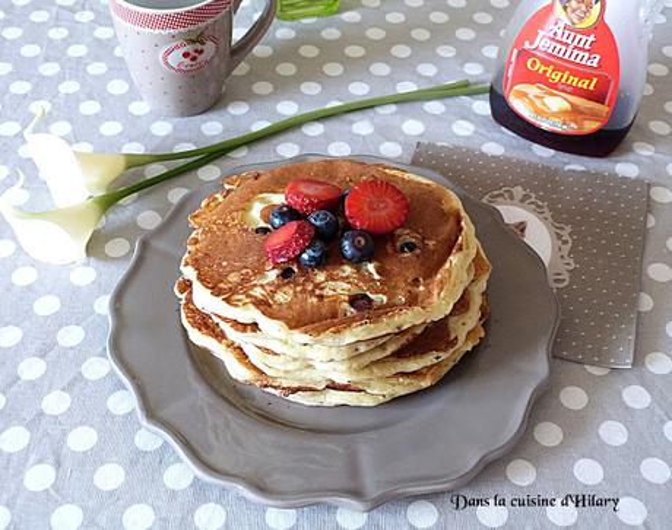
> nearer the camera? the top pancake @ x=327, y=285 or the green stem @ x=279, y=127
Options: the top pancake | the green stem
the top pancake
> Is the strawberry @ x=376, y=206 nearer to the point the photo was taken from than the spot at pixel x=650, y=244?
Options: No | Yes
Yes
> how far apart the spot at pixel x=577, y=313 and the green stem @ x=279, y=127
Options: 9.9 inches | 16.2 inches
9.9 inches
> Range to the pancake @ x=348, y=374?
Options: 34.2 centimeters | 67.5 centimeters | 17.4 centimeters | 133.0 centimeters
67.5 centimeters
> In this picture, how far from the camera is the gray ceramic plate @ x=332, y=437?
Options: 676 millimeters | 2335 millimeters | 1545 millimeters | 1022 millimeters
676 millimeters
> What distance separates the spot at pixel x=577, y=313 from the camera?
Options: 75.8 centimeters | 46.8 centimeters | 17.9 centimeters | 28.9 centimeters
75.8 centimeters
